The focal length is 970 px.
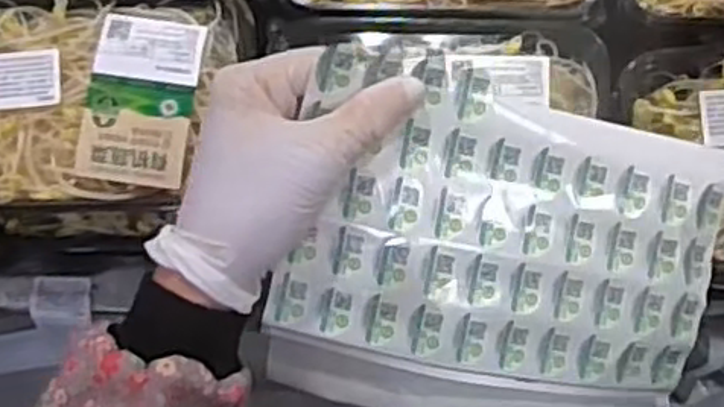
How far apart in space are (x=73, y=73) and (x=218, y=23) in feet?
0.263

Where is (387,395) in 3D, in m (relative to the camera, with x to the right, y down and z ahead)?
(0.013, 0.090, 0.453)

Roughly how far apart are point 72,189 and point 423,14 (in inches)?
8.28

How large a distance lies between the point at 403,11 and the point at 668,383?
24.4 centimetres

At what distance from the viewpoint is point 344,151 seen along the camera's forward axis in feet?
1.344

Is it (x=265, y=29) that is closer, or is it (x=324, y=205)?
(x=324, y=205)

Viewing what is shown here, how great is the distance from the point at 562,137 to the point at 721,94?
0.121 metres

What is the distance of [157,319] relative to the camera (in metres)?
0.412

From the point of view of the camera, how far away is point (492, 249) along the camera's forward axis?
1.425ft

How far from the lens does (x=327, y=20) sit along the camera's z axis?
53.4 centimetres

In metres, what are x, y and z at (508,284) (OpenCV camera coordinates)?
(0.068, 0.037, 0.436)

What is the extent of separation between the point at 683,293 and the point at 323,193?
0.180 m

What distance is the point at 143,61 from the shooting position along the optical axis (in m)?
0.531

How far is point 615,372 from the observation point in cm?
45.0

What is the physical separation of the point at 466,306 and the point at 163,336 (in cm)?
13.1

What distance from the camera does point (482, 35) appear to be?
1.734ft

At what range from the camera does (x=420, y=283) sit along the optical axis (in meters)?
0.431

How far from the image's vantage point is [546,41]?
20.53 inches

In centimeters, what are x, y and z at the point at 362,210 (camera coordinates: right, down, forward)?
(0.1, 0.3, 43.0)

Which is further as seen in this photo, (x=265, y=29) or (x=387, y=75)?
(x=265, y=29)
